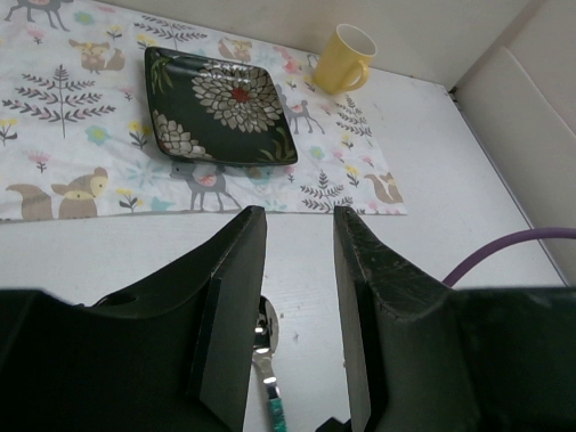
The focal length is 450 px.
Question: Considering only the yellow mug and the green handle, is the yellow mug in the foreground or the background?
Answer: The background.

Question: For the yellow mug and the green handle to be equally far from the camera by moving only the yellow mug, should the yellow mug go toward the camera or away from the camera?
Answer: Toward the camera.

